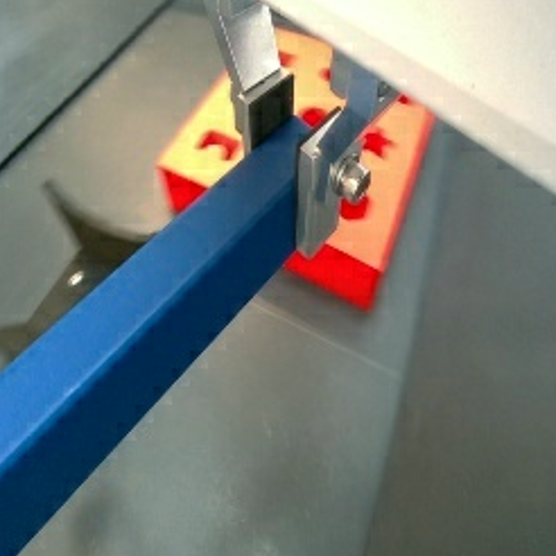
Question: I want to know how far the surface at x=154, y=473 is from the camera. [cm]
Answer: 26.9

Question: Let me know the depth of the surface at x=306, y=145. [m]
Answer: 0.126

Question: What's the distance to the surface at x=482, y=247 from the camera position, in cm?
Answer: 34.7

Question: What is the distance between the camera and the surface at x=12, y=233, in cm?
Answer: 38.0

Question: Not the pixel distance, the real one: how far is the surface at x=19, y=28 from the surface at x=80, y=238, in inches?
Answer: 11.3

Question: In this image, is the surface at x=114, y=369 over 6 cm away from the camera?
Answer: yes

